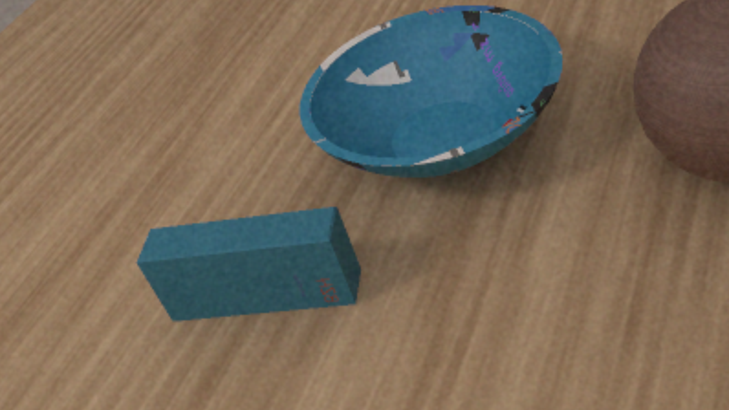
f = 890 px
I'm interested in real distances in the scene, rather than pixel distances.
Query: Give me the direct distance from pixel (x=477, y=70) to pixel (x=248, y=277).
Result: 14.0 centimetres
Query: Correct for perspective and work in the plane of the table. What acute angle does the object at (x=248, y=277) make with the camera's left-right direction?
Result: 7 deg
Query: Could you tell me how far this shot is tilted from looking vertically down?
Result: 50 deg
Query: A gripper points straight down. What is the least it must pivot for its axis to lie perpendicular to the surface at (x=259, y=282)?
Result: 90 deg
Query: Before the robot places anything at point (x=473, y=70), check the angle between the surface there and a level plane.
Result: 41 deg
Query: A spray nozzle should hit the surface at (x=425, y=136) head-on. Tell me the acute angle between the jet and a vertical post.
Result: 0 deg
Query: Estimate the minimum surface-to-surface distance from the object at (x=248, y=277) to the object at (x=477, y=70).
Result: 2.3 centimetres
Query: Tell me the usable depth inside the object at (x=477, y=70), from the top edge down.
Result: 2.9 centimetres
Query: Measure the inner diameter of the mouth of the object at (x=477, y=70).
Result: 9.8 centimetres
